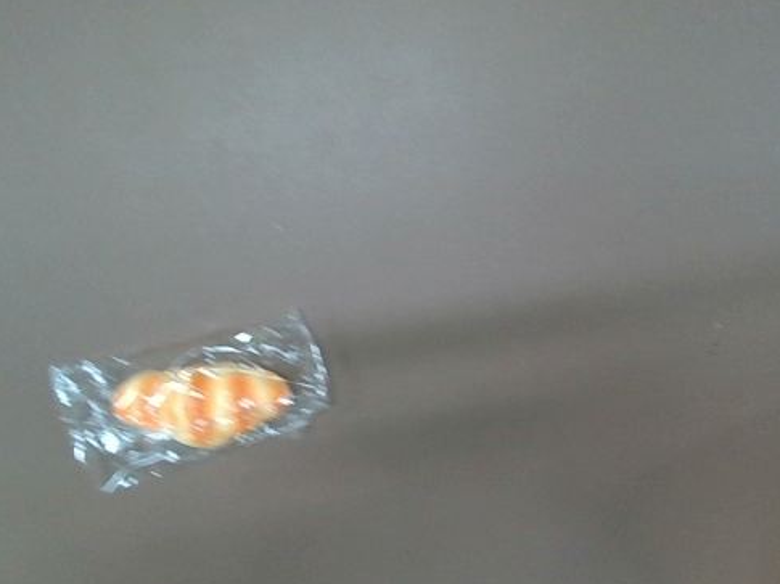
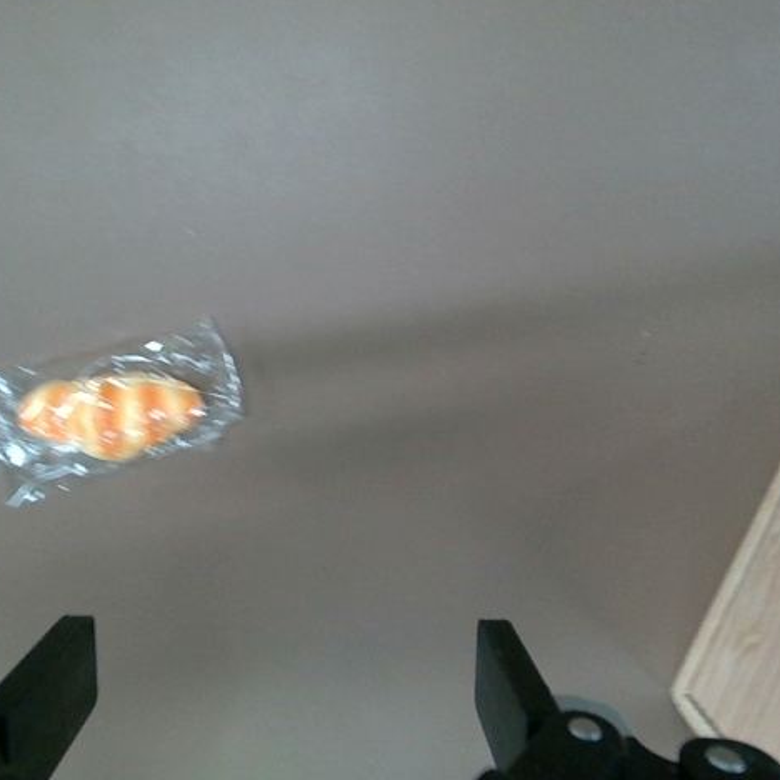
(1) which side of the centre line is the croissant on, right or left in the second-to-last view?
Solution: left
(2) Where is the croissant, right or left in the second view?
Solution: left
